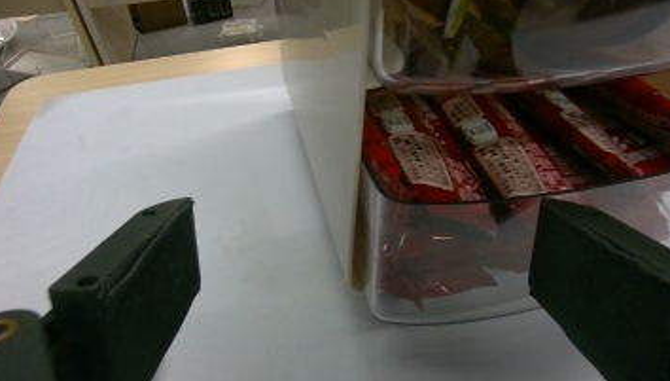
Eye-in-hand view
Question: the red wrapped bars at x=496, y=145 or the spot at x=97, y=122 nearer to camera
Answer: The red wrapped bars at x=496, y=145.

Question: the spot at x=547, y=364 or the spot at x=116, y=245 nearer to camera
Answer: The spot at x=116, y=245.

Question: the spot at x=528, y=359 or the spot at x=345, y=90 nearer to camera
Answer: The spot at x=345, y=90.

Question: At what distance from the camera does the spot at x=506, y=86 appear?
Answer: 9.3 cm.

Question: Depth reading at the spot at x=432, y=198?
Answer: 11.2 cm.

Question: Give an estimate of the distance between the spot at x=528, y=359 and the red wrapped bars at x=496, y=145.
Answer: 8.2 cm.

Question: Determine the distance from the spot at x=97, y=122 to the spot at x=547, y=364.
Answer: 27.9 cm.

